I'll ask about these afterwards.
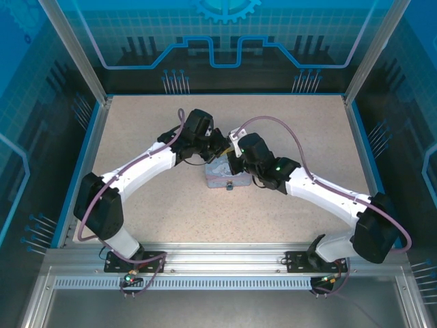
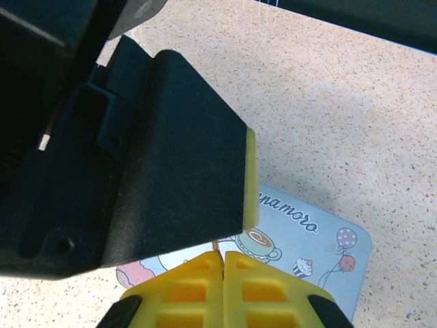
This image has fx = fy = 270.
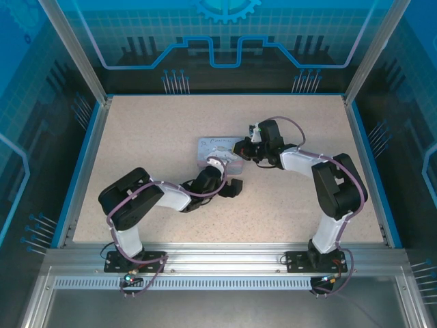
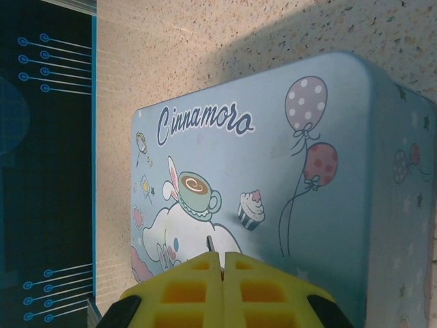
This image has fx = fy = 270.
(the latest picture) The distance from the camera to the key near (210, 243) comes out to 12.0 centimeters.
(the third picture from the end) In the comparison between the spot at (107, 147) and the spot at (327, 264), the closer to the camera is the spot at (107, 147).
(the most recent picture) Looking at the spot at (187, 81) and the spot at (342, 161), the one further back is the spot at (187, 81).
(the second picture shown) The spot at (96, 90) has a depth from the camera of 6.3 centimeters.
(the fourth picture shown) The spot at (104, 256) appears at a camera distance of 55.3 centimeters.
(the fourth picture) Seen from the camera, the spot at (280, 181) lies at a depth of 8.9 centimeters.
